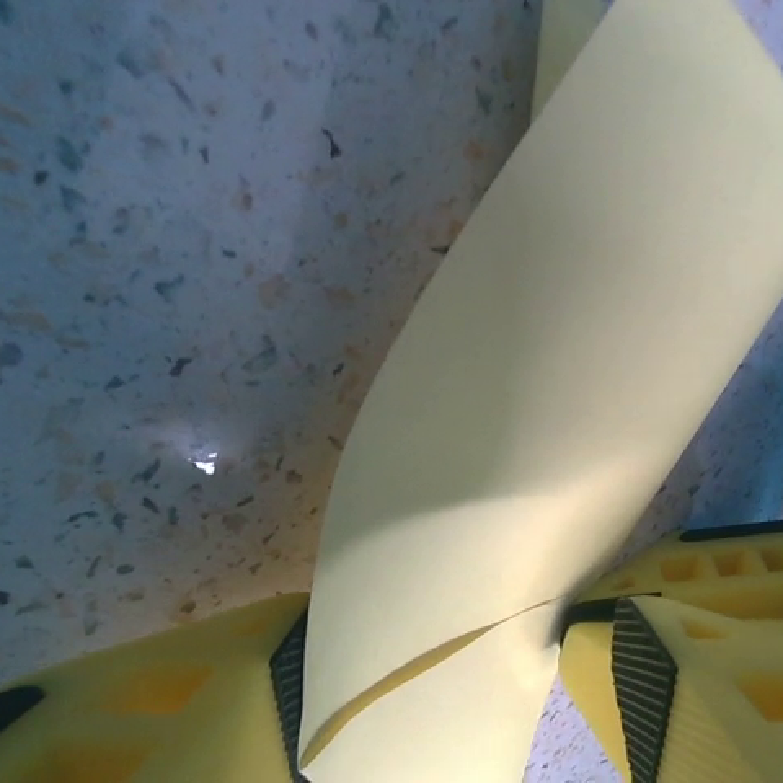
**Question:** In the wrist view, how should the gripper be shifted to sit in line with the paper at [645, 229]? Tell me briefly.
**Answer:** It needs 2.8 cm right and 4.9 cm up.

